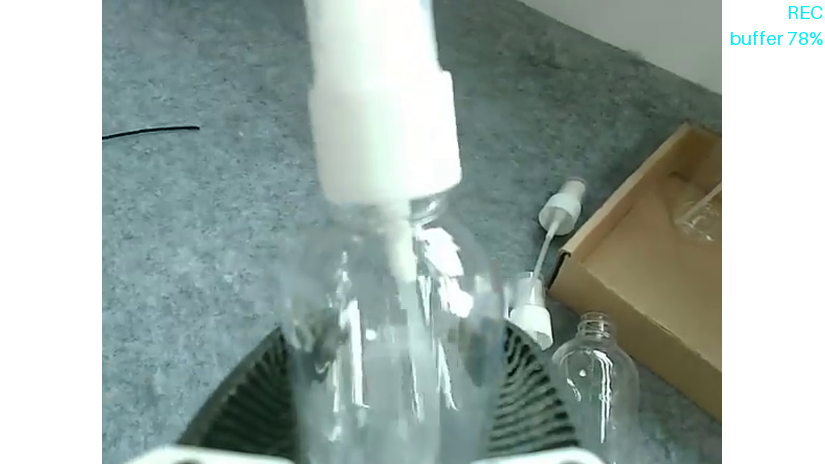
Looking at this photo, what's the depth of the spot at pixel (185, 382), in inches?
9.8
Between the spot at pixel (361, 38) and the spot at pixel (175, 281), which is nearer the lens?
spot at pixel (361, 38)
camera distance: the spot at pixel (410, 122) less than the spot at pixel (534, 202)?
yep
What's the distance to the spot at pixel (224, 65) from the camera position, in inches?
16.7
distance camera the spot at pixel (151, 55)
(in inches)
17.1
